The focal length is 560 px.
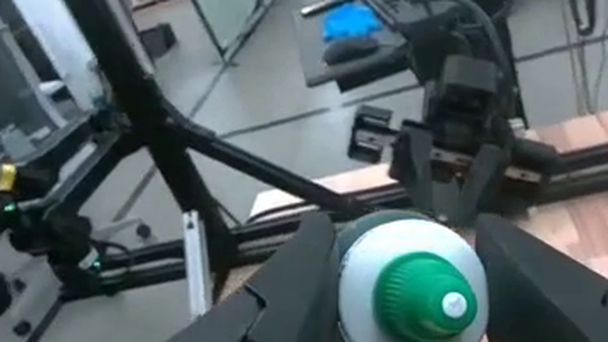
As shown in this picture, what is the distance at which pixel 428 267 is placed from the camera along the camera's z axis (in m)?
0.088

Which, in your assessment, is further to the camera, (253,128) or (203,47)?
(203,47)

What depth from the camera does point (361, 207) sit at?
720 millimetres

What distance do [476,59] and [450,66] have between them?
0.095ft

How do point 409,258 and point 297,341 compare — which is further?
point 409,258

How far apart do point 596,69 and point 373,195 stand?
216.9cm

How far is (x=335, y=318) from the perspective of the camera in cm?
9.0

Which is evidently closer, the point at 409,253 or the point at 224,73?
the point at 409,253

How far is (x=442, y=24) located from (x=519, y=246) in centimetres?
48.3

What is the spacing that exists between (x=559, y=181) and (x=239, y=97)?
3.227m

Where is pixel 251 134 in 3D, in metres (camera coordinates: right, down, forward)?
(-0.289, -0.208, 3.204)

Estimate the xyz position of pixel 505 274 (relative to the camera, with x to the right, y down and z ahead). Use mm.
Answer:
(31, 16, 85)

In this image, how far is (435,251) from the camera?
0.093m

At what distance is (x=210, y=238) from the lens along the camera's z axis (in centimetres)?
76.2

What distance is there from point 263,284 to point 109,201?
323.5cm

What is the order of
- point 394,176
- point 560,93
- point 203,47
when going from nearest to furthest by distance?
point 394,176
point 560,93
point 203,47

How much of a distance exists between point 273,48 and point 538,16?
2037 mm

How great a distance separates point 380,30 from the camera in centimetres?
115.8

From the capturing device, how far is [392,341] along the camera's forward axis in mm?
93

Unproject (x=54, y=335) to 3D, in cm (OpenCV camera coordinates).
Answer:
(-95.2, 63.0, 226.3)

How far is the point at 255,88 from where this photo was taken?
12.420 ft

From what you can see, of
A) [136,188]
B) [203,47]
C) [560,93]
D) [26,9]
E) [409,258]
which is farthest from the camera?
[203,47]

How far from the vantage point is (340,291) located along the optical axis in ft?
0.308
